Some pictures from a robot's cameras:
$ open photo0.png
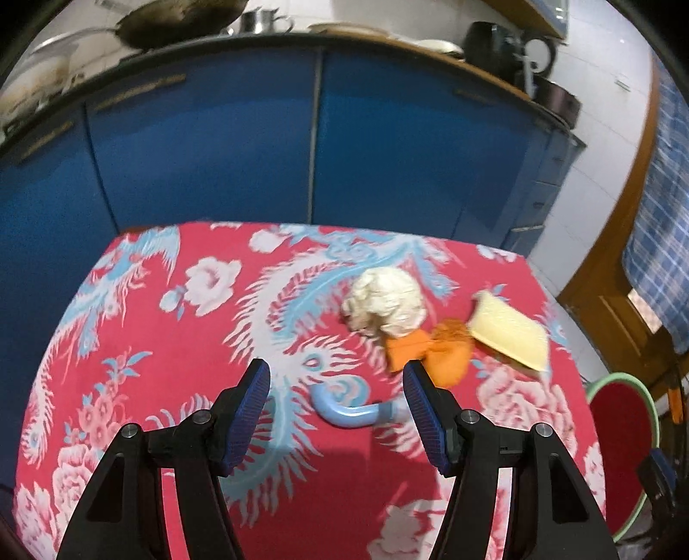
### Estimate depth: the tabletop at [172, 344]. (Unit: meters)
0.183 meters.

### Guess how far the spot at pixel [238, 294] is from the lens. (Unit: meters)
0.223 meters.

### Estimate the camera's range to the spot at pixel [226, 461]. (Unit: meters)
0.061 meters.

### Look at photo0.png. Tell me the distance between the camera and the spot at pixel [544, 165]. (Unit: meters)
0.691 meters.

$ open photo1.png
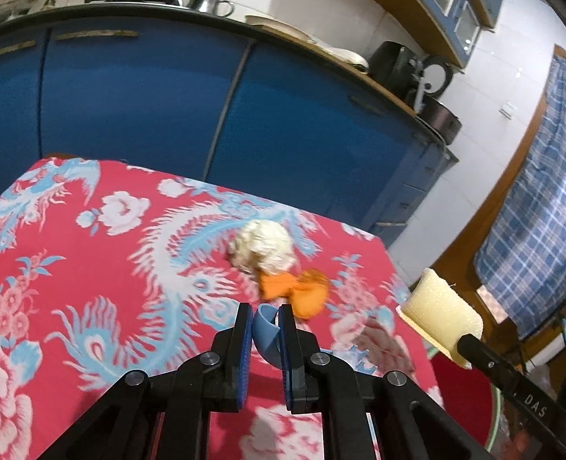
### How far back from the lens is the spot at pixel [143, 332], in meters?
0.150 meters.

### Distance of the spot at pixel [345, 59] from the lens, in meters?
0.579 meters.

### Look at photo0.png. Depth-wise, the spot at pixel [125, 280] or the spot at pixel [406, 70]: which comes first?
The spot at pixel [125, 280].

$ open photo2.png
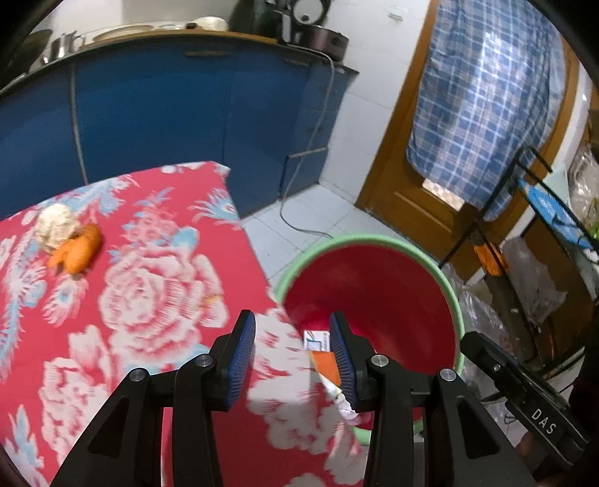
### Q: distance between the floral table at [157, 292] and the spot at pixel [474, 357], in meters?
0.249 meters.

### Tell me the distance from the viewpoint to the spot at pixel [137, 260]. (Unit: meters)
0.180 meters.

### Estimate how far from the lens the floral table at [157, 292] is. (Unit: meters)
0.166 meters.

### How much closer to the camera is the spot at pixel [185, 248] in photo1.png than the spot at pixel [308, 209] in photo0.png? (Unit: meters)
0.289 meters.

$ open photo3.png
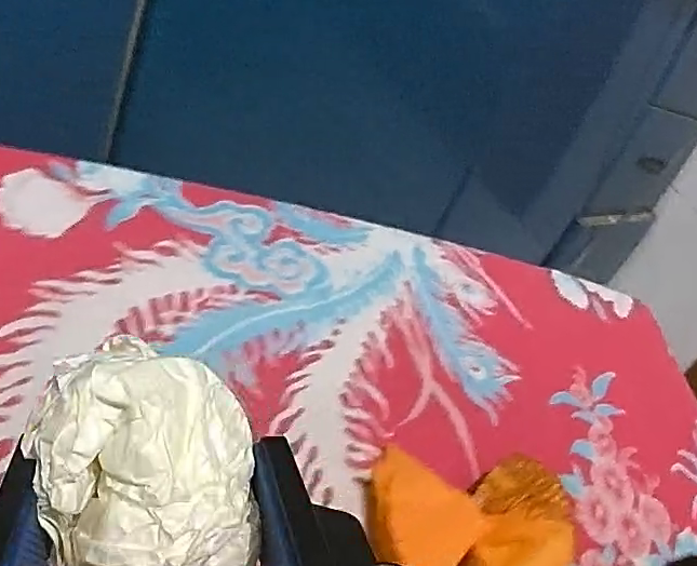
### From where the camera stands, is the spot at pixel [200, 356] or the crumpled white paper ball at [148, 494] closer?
The crumpled white paper ball at [148, 494].

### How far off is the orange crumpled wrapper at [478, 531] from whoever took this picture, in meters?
0.187 meters.

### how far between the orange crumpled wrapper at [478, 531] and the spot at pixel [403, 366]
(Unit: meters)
0.079 meters.

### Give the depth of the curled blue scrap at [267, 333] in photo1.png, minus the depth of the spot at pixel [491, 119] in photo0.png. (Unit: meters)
-0.383 meters.

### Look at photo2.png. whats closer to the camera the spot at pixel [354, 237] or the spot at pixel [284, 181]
The spot at pixel [354, 237].

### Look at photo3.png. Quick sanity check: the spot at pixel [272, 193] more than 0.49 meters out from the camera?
Yes.

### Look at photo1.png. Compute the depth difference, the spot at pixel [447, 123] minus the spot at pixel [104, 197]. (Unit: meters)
0.672 meters.

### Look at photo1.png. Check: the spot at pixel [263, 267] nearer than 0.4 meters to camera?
Yes.

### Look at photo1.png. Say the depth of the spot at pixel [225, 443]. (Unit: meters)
0.112 meters.

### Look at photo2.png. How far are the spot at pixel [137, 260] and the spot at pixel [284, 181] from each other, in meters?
1.041 meters.

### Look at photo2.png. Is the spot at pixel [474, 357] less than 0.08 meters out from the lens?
No.

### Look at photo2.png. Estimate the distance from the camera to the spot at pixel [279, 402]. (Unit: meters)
0.131 meters.

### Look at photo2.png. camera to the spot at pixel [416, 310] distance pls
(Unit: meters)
0.310 meters.

